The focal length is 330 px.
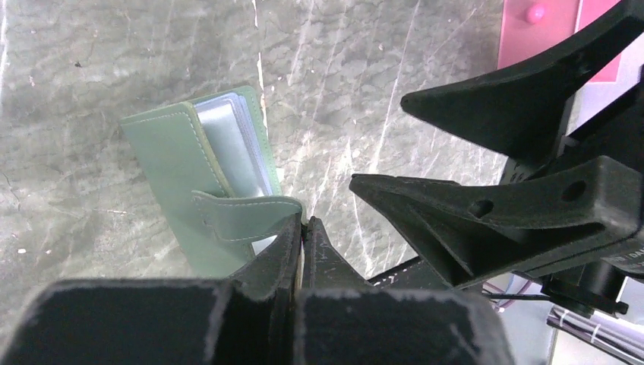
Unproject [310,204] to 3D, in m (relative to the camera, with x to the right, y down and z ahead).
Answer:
(-0.009, 0.016, 0.276)

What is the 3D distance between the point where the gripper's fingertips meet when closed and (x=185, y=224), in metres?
0.085

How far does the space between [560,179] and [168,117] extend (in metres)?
0.154

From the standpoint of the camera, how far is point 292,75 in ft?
0.796

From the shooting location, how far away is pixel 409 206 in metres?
0.165

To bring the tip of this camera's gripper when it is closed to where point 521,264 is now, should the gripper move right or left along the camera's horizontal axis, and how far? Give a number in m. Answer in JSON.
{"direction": "right", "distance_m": 0.083}

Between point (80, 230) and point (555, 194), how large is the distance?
0.758ft

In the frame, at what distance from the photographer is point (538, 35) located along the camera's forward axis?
1.153 feet

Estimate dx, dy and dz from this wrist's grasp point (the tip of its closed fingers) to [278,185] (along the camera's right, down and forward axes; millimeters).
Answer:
(-26, -16, 100)

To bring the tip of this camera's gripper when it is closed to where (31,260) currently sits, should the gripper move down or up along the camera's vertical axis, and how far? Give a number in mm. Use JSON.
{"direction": "down", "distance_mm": 24}

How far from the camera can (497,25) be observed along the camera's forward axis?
1.234ft

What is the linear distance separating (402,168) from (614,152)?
0.216 meters

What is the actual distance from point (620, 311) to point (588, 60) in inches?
13.76

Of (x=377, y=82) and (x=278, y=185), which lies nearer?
(x=278, y=185)

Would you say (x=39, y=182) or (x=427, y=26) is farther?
(x=427, y=26)

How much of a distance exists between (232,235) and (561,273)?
1.400 feet

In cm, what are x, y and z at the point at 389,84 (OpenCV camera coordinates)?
(6.2, -9.1, 29.9)

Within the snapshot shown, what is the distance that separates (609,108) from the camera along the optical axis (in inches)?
6.00

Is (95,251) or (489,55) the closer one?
(95,251)

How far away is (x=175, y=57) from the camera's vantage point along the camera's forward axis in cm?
19.6

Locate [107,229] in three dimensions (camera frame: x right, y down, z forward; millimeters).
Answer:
(-128, 27, 195)

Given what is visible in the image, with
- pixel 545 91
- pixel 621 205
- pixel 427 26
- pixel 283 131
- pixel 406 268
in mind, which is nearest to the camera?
pixel 621 205

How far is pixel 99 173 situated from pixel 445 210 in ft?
0.615

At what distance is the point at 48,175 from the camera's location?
0.173 metres

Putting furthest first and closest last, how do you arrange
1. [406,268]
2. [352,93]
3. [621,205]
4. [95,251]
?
[406,268] > [352,93] > [95,251] > [621,205]

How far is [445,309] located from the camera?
3.2cm

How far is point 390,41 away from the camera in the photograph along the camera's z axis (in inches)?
11.40
